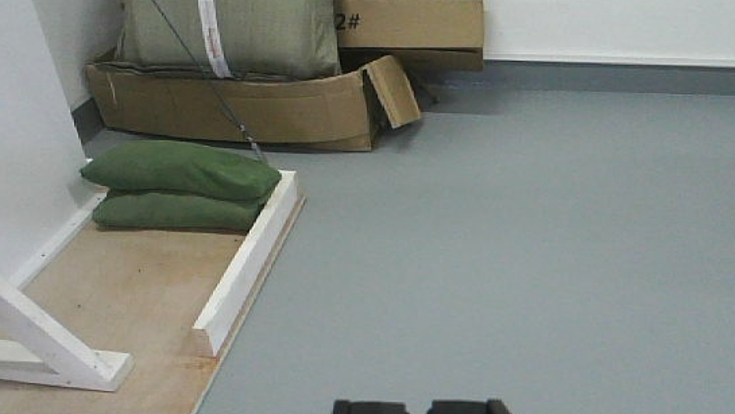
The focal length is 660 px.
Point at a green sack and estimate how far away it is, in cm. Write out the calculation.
Pixel: (138, 166)
Opposite edges: (92, 160), (279, 178)
Apparent span = √((279 − 92)² + (178 − 160)²) = 188 px
Physical span ≈ 47.2 cm
Distance from the camera = focal length × physical span ÷ apparent span = 660 × 47.2 ÷ 188 = 165.7 cm
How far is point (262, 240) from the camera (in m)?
1.603
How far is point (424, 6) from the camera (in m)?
2.134
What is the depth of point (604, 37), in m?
2.366
